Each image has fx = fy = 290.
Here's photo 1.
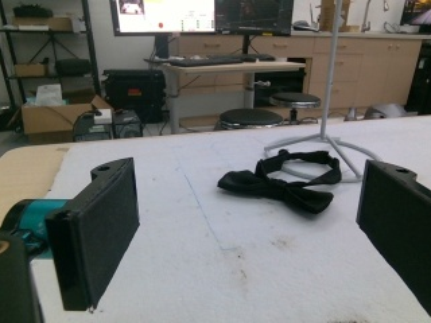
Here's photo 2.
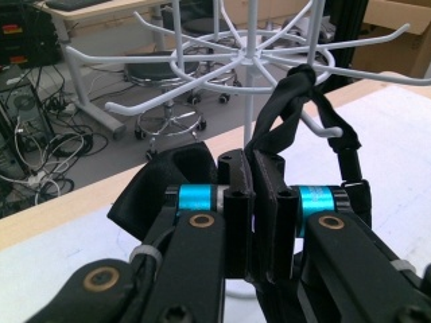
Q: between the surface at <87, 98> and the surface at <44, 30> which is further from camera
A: the surface at <44, 30>
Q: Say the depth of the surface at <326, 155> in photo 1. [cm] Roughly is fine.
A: roughly 34 cm
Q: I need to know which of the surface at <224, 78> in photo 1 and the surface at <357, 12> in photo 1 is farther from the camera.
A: the surface at <357, 12> in photo 1
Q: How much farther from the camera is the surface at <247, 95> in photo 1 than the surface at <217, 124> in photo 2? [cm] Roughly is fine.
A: 35 cm
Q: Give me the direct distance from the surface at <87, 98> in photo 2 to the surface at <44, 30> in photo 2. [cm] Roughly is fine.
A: roughly 102 cm
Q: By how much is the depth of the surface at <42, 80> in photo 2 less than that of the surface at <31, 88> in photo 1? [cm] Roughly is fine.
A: 54 cm
